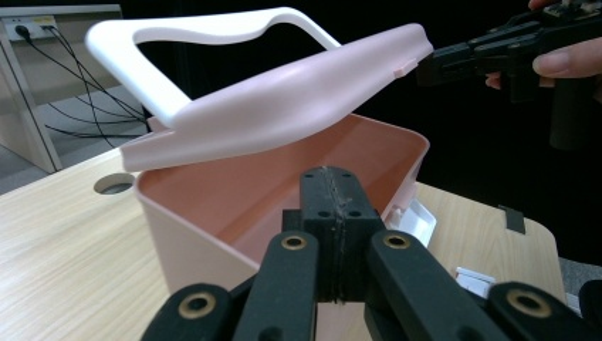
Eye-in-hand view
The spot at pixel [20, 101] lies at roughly one hundred twenty-four centimetres from the camera.
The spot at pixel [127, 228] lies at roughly thirty-four centimetres from the camera.
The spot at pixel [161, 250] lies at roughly twenty-two centimetres from the camera.
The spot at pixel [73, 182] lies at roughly forty centimetres from the camera.
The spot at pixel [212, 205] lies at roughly twenty-nine centimetres from the camera.
